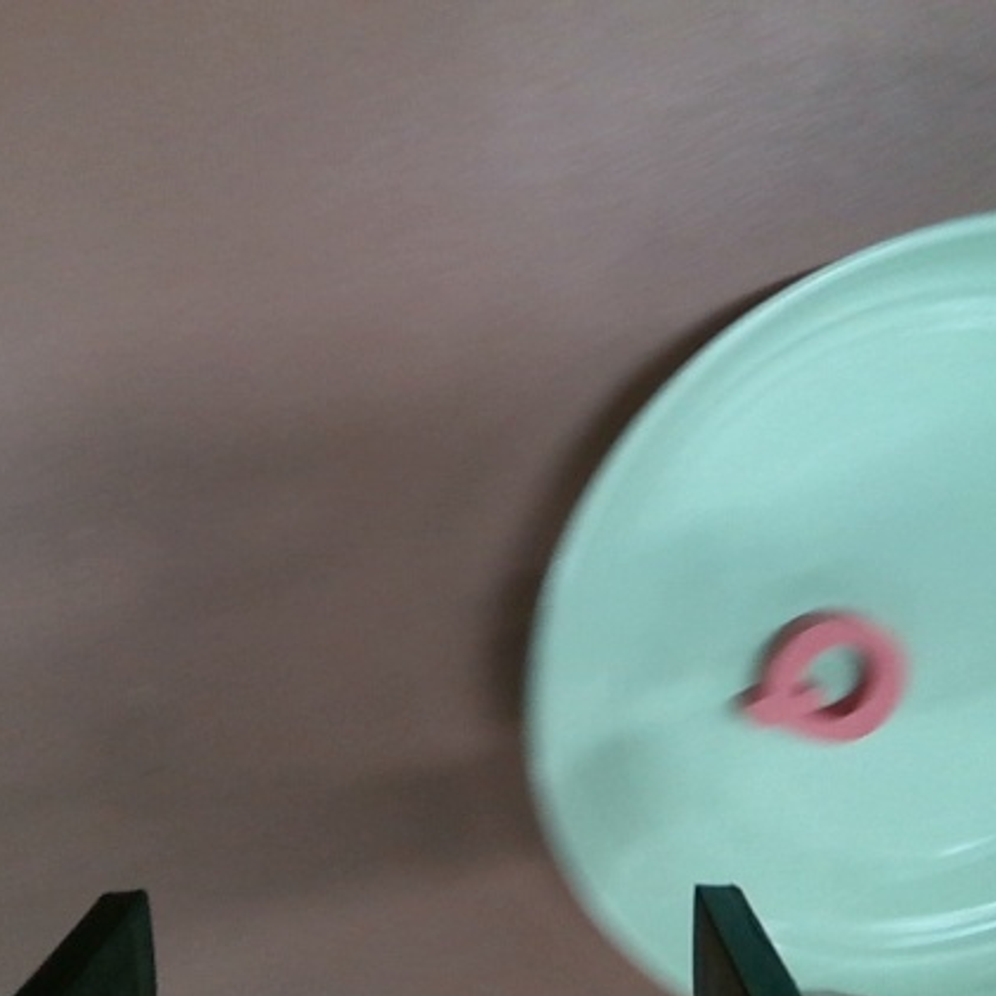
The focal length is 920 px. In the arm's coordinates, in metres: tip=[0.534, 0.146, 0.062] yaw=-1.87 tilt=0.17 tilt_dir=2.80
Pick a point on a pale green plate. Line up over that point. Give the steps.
Pale green plate: at (952, 474)
Where the gripper would land: (438, 736)
Offset right in the picture ≈ 0.119 m
Offset up in the picture ≈ 0.065 m
Picture right, in the arm's axes = (cos(yaw), sin(yaw)) = (cos(-1.87), sin(-1.87)) = (-0.295, -0.956)
Picture up, in the arm's axes = (-sin(yaw), cos(yaw)) = (0.956, -0.295)
Move = offset right × picture right + offset up × picture up = 0.119 × (-0.295, -0.956) + 0.065 × (0.956, -0.295) = (0.027, -0.133) m
Goal = tip + move = (0.534, 0.146) + (0.027, -0.133) = (0.561, 0.013) m
Distance to move = √(0.027² + (-0.133)²) = 0.136 m
Already lined up (within 0.02 m)? 0.136 ≥ 0.02, so no
